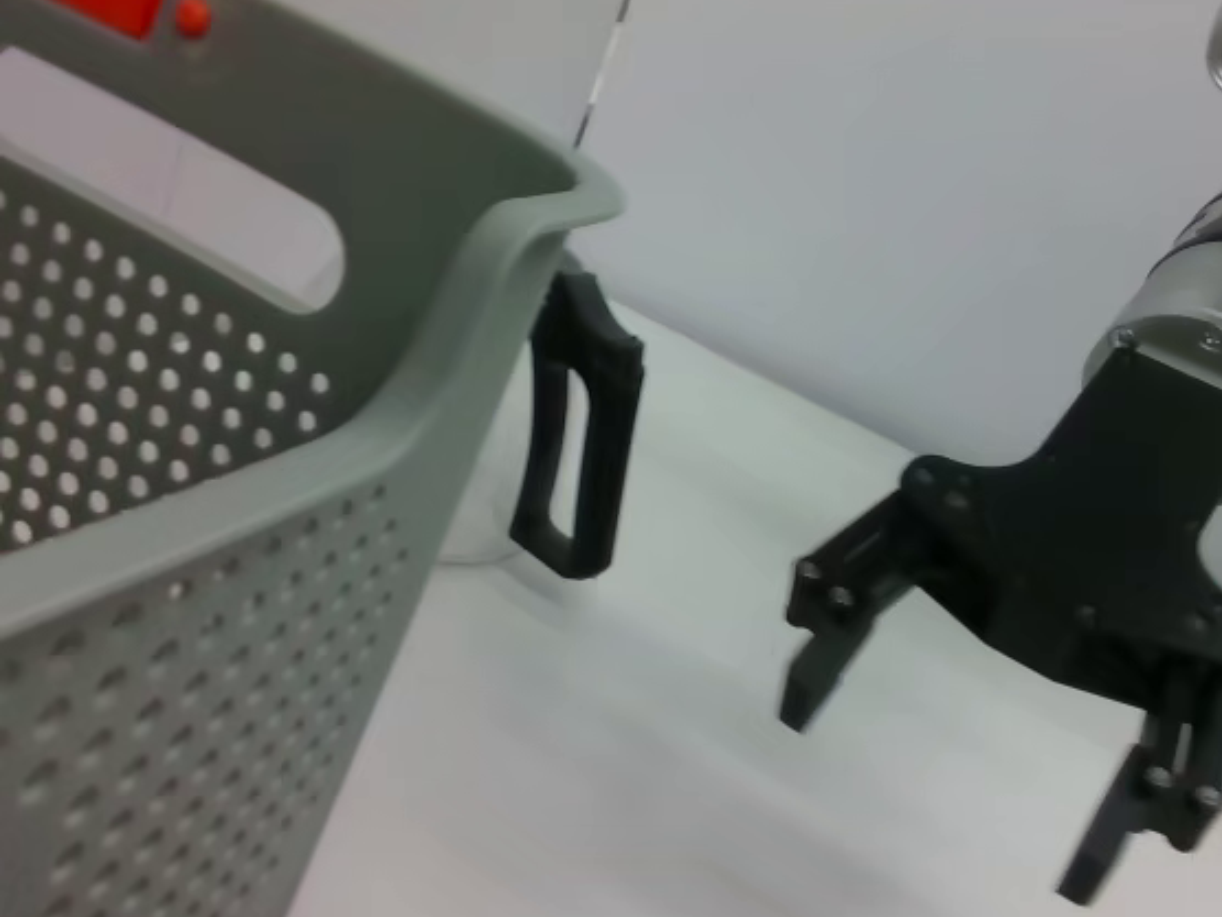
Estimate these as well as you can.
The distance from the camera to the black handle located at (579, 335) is 460 millimetres.
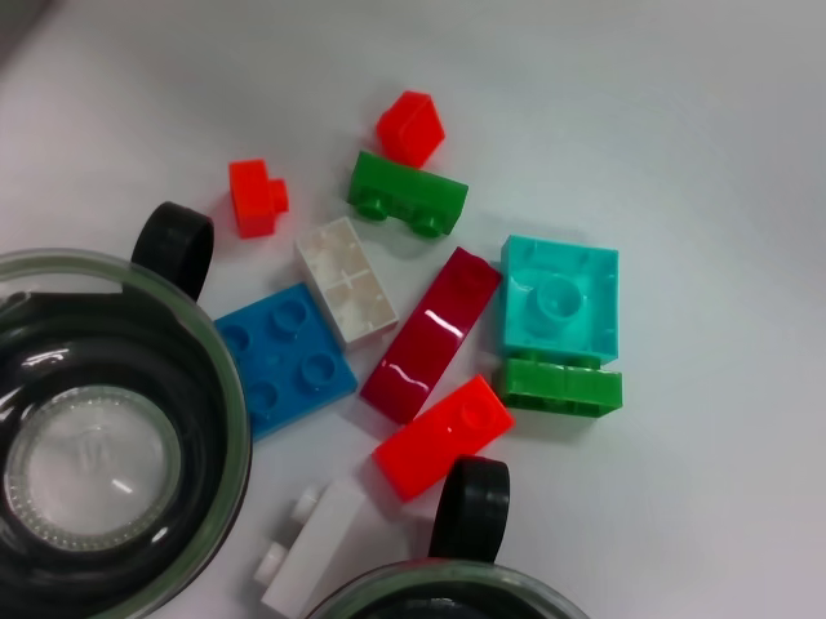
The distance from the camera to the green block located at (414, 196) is 211 millimetres.
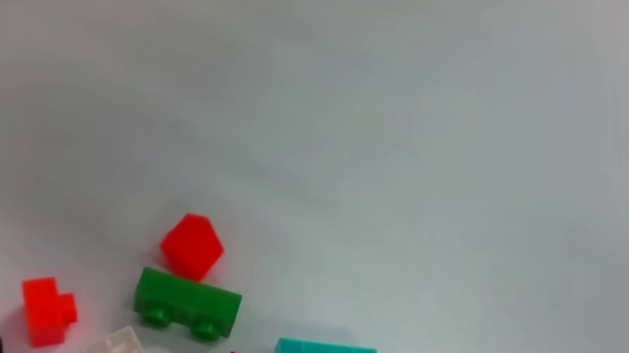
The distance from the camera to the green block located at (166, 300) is 236 millimetres.
